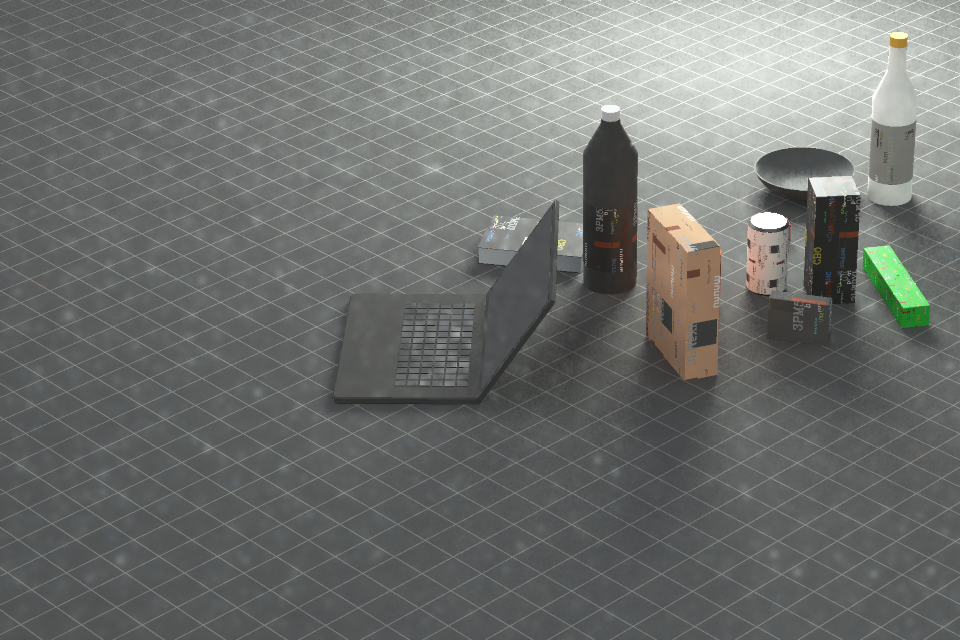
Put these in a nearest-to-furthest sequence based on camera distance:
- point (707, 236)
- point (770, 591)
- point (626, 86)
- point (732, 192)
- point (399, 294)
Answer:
1. point (770, 591)
2. point (707, 236)
3. point (399, 294)
4. point (732, 192)
5. point (626, 86)

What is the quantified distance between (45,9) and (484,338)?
168.4cm

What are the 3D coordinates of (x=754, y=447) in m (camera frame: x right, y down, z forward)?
(0.404, 0.188, 3.988)

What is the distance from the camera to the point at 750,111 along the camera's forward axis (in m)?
5.021

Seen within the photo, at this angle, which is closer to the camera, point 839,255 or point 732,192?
point 839,255

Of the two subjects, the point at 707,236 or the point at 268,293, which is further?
the point at 268,293

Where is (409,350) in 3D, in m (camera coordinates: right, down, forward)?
(-0.110, 0.048, 4.234)

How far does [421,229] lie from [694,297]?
69.2 cm

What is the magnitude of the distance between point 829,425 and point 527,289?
1.671 ft

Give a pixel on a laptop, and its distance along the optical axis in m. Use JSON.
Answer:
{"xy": [447, 333], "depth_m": 4.280}

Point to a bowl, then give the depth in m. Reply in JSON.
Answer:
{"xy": [799, 166], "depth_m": 4.780}

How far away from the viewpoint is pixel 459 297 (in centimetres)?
438.5

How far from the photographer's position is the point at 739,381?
13.637 ft

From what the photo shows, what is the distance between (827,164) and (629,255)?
556mm

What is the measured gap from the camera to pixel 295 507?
152.35 inches

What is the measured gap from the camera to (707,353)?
13.613 feet

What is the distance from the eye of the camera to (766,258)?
14.296 ft

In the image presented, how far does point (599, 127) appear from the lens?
4308mm

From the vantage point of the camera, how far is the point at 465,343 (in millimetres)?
4252
